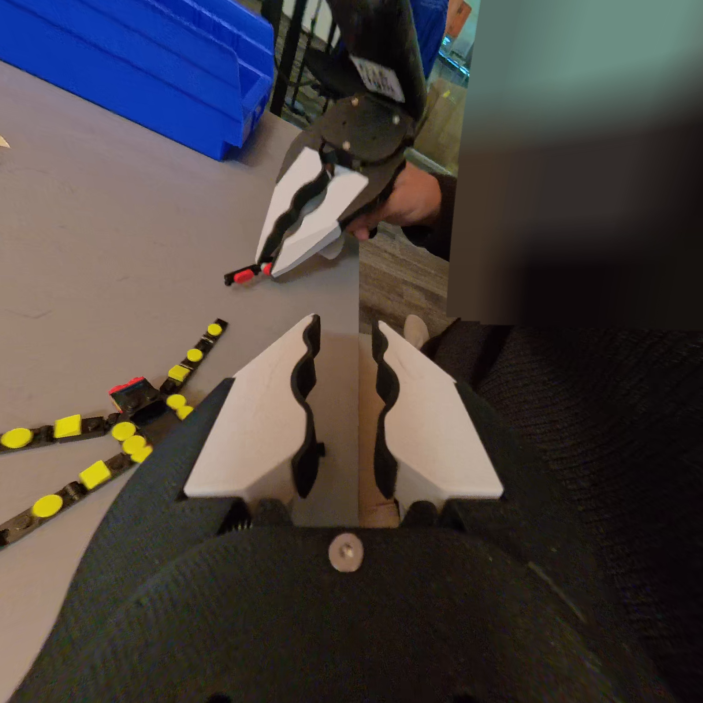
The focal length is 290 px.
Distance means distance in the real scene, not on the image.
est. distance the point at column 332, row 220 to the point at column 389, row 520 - 21.4 cm
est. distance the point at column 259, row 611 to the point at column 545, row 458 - 19.7 cm
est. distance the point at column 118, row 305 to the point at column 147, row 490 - 17.1 cm
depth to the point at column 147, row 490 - 6.3 cm
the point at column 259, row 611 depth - 4.4 cm
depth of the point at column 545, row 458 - 18.4 cm
